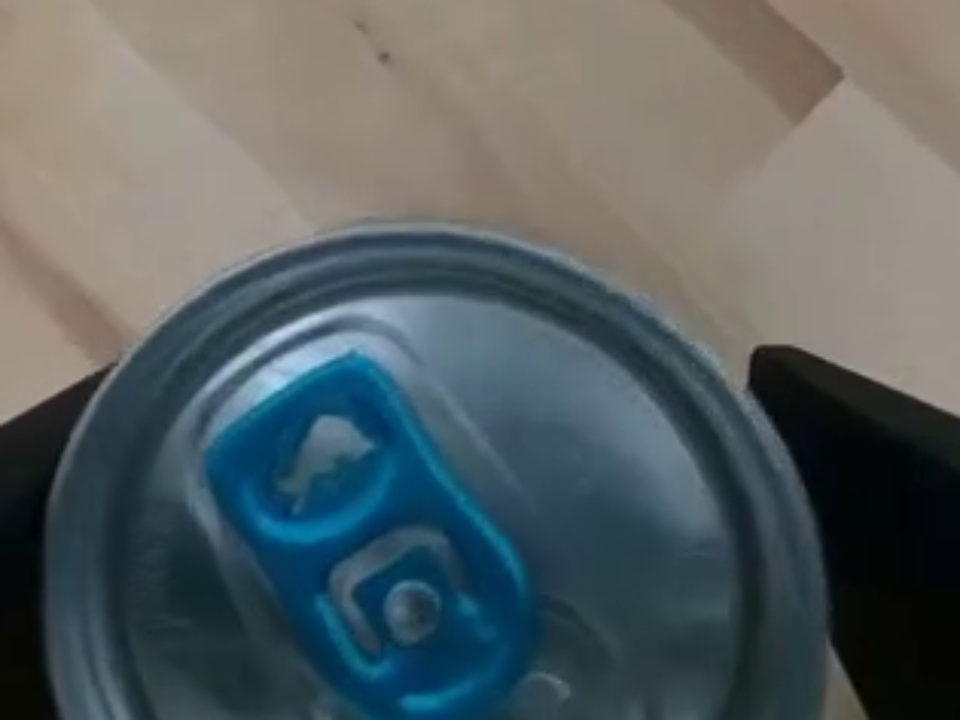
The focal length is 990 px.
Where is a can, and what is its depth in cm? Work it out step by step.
Pixel: (431, 523)
Opposite edges: (53, 491), (800, 491)
Size in pixels = 800 - 53 = 747 px
Physical size ~ 5.2 cm
Depth = focal length * physical size / size in pixels = 990 * 5.2 / 747 = 6.9 cm
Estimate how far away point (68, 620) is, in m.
0.067
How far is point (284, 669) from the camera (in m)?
0.068
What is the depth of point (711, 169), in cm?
19.2
